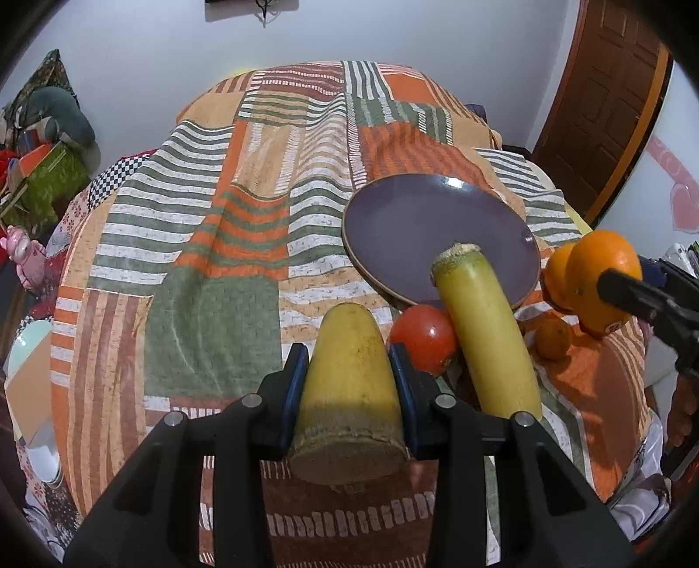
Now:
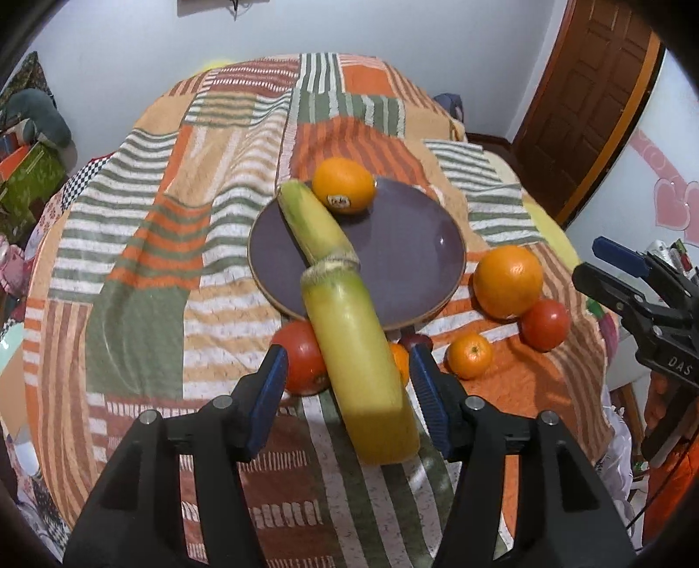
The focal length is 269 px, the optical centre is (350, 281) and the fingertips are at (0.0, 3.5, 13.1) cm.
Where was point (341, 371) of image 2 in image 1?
[484, 349]
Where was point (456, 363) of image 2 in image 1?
[545, 344]
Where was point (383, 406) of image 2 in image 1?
[524, 381]
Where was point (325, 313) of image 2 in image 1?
[466, 293]
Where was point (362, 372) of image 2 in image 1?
[504, 349]
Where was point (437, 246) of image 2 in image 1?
[519, 242]
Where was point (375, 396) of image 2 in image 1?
[517, 372]
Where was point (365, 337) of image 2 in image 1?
[502, 315]
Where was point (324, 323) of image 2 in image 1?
[465, 303]
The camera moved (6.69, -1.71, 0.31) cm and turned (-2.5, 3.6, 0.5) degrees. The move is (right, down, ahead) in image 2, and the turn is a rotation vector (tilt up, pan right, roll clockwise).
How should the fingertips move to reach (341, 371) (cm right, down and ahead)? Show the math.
In image 1: (484, 349)
Lens distortion: too large to triangulate
Estimated depth ~ 12.8 cm
Right of the camera ~ -0.5 cm
Down from the camera ~ 4.5 cm
Offset = (right, down, depth) - fingertips = (-0.5, 4.5, 12.8) - (0.0, 3.5, 13.1) = (-0.5, 1.0, -0.3) cm
Is that point where the fingertips would close? yes
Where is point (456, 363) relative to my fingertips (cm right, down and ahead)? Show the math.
In image 1: (545, 344)
Lens distortion: too large to triangulate
Estimated depth ~ 17.0 cm
Right of the camera ~ 7.3 cm
Down from the camera ~ 5.6 cm
Offset = (right, down, depth) - fingertips = (7.3, 5.6, 17.0) - (0.0, 3.5, 13.1) = (7.3, 2.1, 3.9) cm
Is that point where the fingertips would close? no
